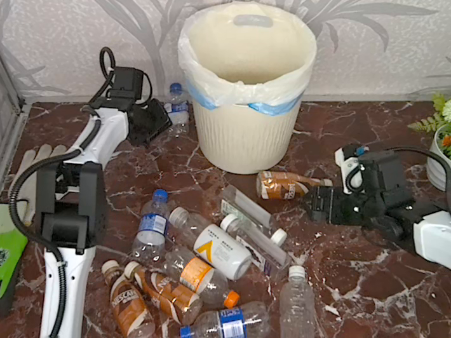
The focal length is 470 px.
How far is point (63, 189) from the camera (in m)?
0.718
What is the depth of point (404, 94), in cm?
129.0
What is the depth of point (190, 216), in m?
0.980
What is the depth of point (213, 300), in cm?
86.0
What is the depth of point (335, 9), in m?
1.089
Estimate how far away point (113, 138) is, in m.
0.799
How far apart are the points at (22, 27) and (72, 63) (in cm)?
14.4
